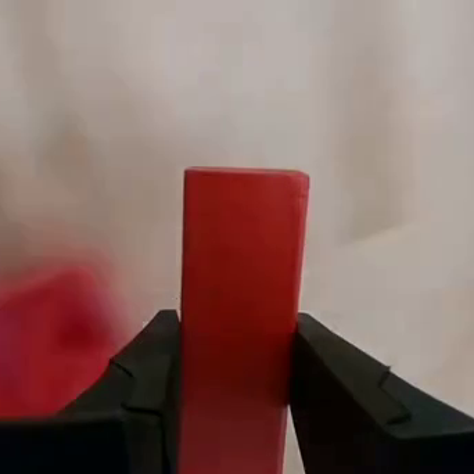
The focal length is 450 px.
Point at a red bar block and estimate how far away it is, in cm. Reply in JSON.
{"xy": [243, 203], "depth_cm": 8.9}
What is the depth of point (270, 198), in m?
0.089
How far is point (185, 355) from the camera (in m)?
0.079
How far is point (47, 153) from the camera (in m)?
0.244
